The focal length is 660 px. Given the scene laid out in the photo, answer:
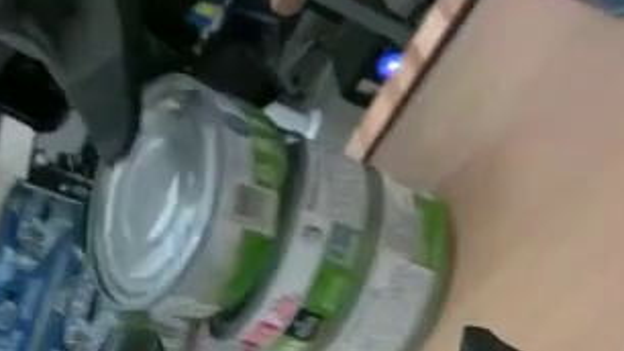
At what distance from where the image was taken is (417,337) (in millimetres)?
242

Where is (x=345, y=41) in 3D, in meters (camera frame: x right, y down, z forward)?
(0.108, -0.452, 2.357)

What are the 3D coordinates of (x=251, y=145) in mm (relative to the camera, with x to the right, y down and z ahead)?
(-21, -10, 224)

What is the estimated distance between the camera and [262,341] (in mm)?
240

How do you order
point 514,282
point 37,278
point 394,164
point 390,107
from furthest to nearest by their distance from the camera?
point 390,107 > point 394,164 > point 37,278 > point 514,282

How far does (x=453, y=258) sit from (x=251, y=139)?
0.292 feet

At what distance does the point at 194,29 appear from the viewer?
0.960 feet

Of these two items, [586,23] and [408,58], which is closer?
[586,23]

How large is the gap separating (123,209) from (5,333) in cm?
9.3

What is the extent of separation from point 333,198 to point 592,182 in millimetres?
82

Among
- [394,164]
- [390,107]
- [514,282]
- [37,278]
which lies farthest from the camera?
[390,107]

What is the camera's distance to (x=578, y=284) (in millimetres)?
188

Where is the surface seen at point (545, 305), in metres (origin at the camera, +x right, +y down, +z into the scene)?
(0.068, 0.038, 0.196)

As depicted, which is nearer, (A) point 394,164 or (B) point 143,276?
(B) point 143,276

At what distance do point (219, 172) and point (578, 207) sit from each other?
0.109 metres

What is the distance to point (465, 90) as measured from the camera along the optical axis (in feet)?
0.997

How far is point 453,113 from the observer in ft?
0.999

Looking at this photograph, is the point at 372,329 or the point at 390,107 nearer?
the point at 372,329

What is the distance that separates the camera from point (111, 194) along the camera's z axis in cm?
22.7

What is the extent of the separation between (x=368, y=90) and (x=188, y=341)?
199.7cm

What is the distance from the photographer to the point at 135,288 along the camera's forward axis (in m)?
0.221

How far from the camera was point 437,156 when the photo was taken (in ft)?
0.990

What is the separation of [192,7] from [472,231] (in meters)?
0.150
